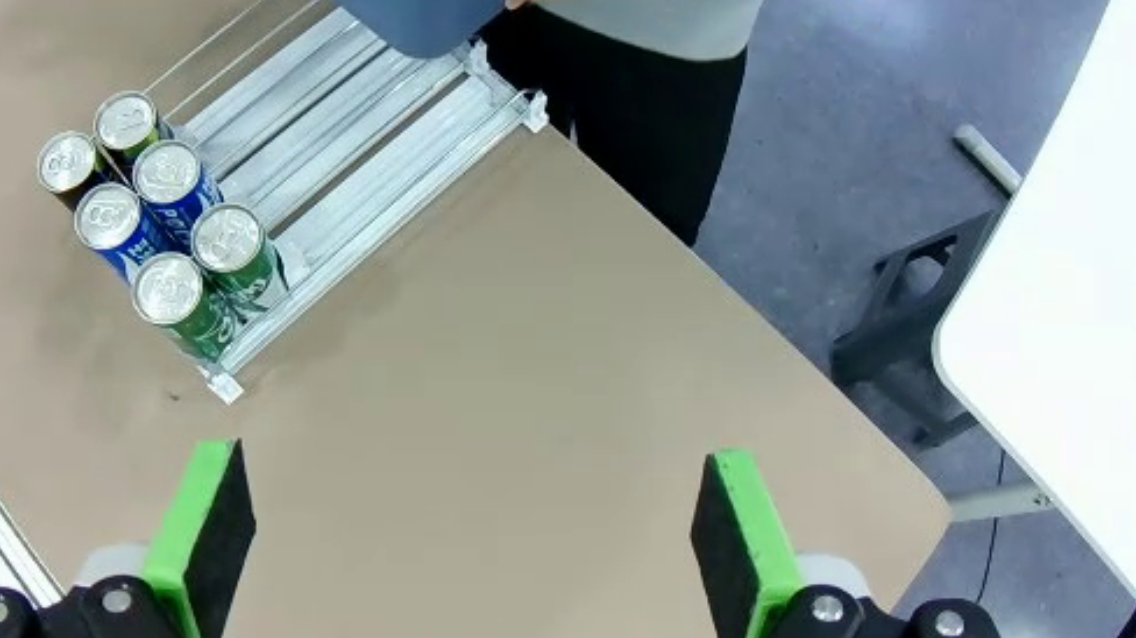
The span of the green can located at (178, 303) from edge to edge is 4.4 centimeters.
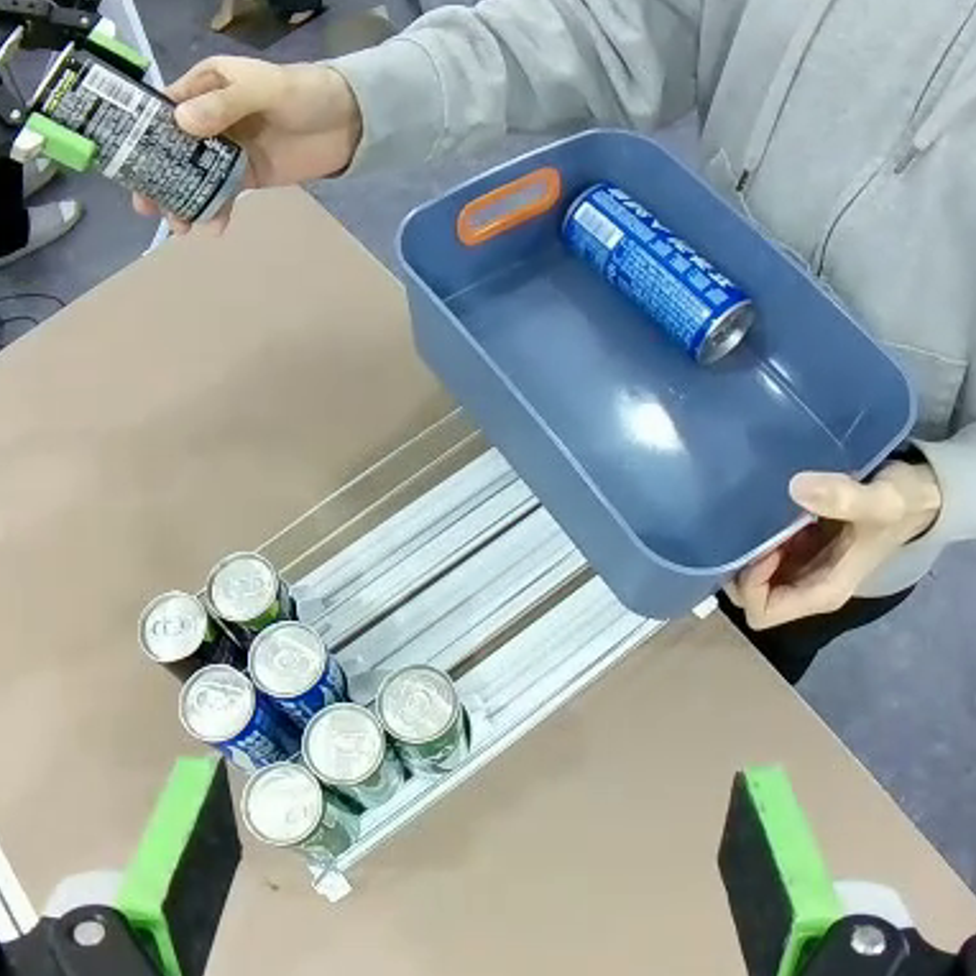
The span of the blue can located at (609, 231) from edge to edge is 4.9 centimeters.
